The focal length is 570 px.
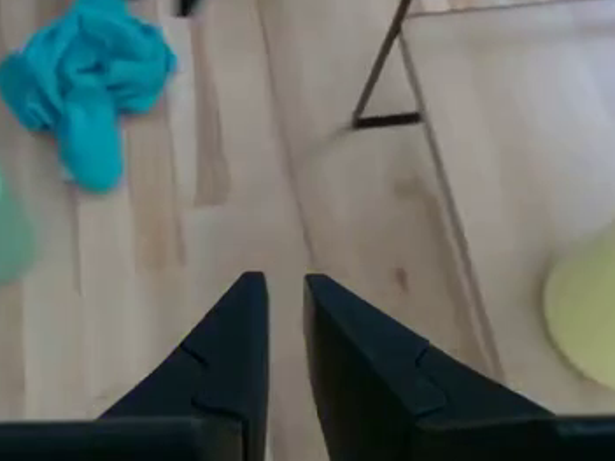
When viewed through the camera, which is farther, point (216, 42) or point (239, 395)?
point (216, 42)

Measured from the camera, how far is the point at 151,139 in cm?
49.5

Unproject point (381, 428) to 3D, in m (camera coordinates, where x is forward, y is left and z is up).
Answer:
(0.072, -0.009, -0.024)

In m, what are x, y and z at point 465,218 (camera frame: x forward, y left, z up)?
(0.346, -0.091, 0.008)

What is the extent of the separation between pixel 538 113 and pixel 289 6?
288 mm

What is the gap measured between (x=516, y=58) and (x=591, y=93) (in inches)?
2.05

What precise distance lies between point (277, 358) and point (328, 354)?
36.6 centimetres

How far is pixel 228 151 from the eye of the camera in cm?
50.0

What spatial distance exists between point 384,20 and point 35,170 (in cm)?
36.2

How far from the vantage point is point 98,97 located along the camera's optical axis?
0.467m

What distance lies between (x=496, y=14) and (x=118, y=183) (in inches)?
12.68

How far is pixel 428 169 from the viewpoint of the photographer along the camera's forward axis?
1.703 feet

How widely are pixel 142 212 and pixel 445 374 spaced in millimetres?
432

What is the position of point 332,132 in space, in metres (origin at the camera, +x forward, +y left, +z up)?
(0.519, -0.021, 0.090)

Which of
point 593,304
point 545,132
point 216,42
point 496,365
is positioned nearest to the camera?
point 593,304

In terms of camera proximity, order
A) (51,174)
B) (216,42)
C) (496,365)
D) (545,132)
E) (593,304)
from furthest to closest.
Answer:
1. (216,42)
2. (51,174)
3. (545,132)
4. (496,365)
5. (593,304)

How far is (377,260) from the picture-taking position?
486mm

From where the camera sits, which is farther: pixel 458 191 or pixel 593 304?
pixel 458 191

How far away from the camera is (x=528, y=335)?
0.327 meters

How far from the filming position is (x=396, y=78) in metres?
0.546

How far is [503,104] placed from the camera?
37.3cm

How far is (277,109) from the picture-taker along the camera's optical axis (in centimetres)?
52.0

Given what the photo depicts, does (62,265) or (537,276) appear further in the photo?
(62,265)
